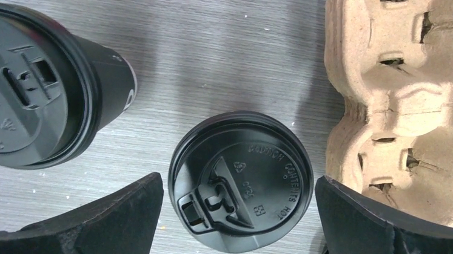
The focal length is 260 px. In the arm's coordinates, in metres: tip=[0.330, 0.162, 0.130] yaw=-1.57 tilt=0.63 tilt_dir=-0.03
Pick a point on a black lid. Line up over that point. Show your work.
Black lid: at (40, 106)
Spot straight below the gripper: (238, 180)
Error right in the image ≈ -0.102 m
Error up in the image ≈ 0.042 m
Image right, in the arm's axes = (cos(yaw), sin(yaw)) = (cos(-1.57), sin(-1.57)) = (0.001, -1.000)
Image up, in the arm's axes = (-sin(yaw), cos(yaw)) = (1.000, 0.001)
Move = error right · image right + error up · image up = -0.102 · (0.001, -1.000) + 0.042 · (1.000, 0.001) = (0.042, 0.102) m
Goal = tip + move = (0.330, 0.162) + (0.042, 0.102) = (0.372, 0.264) m
Distance to move = √(0.042² + 0.102²) = 0.110 m
Lined up already (within 0.02 m)? 0.110 ≥ 0.02, so no
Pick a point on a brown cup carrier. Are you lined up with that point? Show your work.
Brown cup carrier: at (415, 51)
Spot straight below the gripper: (238, 180)
Error right in the image ≈ 0.140 m
Error up in the image ≈ 0.078 m
Image right, in the arm's axes = (cos(yaw), sin(yaw)) = (cos(-1.57), sin(-1.57)) = (0.001, -1.000)
Image up, in the arm's axes = (-sin(yaw), cos(yaw)) = (1.000, 0.001)
Move = error right · image right + error up · image up = 0.140 · (0.001, -1.000) + 0.078 · (1.000, 0.001) = (0.078, -0.140) m
Goal = tip + move = (0.330, 0.162) + (0.078, -0.140) = (0.408, 0.022) m
Distance to move = √(0.078² + (-0.140)²) = 0.160 m
Lined up (within 0.02 m)? 0.160 ≥ 0.02, so no
